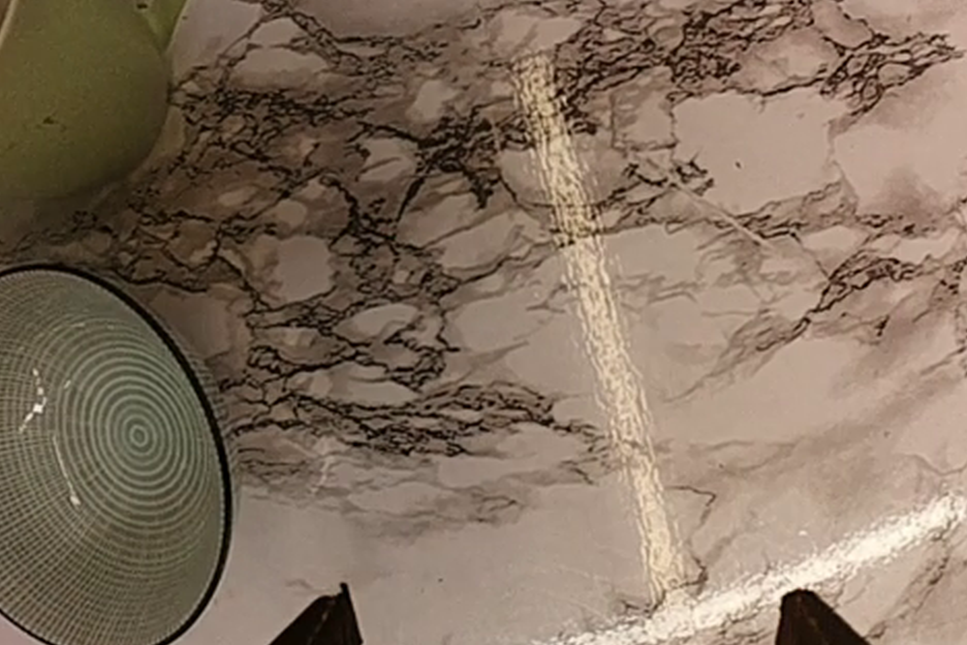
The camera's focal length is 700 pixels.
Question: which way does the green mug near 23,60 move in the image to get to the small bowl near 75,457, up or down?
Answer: down

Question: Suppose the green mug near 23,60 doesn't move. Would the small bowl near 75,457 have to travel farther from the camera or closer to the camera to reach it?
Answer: closer

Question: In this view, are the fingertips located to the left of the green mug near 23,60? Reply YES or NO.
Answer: NO

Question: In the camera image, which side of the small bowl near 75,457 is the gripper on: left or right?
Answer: right

